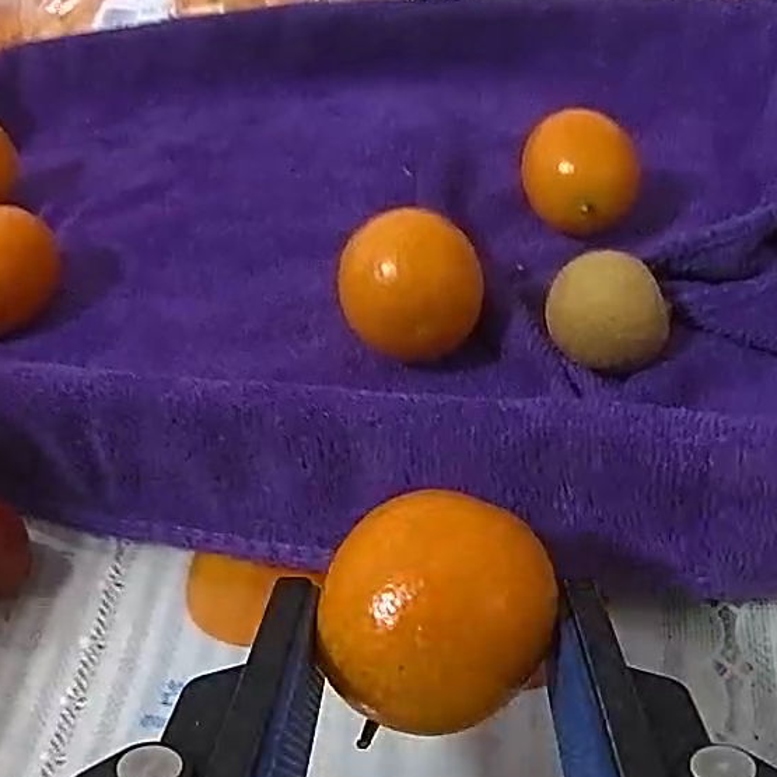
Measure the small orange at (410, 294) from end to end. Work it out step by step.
Actual size ≈ 3.4 cm
Edges: (410, 207), (410, 363)
Size in the image = 363 - 207 = 156 px
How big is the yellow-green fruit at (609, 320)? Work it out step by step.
Actual size ≈ 2.7 cm
Edges: (577, 256), (634, 370)
Size in the image = √((634 - 577)² + (370 - 256)²) = 127 px
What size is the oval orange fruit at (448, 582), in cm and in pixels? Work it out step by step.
Actual size ≈ 3.2 cm
Edges: (388, 727), (483, 501)
Size in the image = √((483 - 388)² + (727 - 501)²) = 245 px
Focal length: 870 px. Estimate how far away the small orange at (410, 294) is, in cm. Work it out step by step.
Distance from the camera = focal length · actual size / size in the image = 870 · 3.4 / 156 = 19.0 cm
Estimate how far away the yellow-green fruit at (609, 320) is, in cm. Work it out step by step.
Distance from the camera = focal length · actual size / size in the image = 870 · 2.7 / 127 = 18.5 cm
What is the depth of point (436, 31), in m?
0.30
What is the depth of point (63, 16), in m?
0.40
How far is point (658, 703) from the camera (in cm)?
9.0
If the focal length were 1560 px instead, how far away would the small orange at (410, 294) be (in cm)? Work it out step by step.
Distance from the camera = focal length · actual size / size in the image = 1560 · 3.4 / 156 = 34.0 cm
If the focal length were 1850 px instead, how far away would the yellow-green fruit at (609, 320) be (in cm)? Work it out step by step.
Distance from the camera = focal length · actual size / size in the image = 1850 · 2.7 / 127 = 39.3 cm
